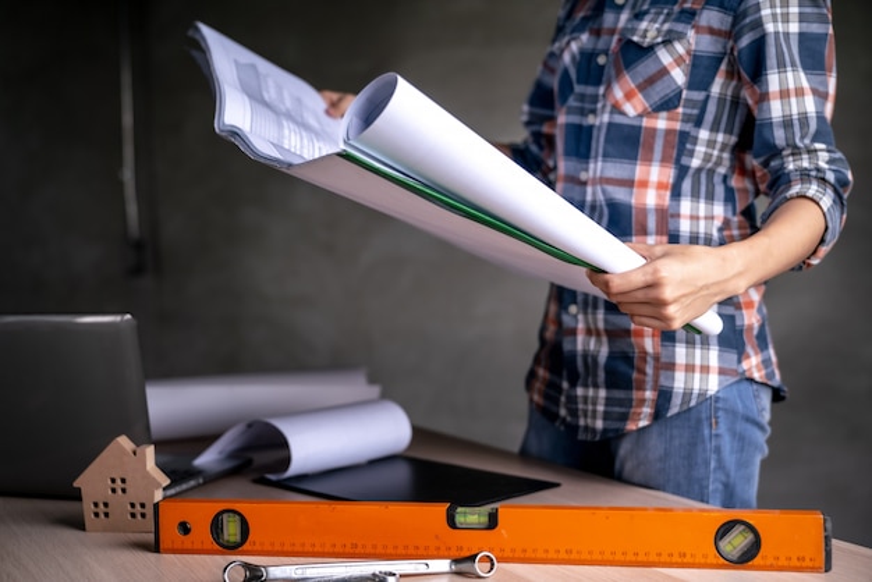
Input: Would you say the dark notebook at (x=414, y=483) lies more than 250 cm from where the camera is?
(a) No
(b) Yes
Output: (a)
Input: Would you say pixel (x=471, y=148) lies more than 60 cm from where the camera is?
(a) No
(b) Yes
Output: (b)
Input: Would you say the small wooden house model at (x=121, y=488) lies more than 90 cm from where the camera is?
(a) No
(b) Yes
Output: (b)
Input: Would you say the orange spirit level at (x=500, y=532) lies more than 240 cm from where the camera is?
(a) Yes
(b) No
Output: (b)
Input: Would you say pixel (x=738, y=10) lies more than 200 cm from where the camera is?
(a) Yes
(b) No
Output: (b)
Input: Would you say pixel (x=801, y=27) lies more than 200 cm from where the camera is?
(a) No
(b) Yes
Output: (a)
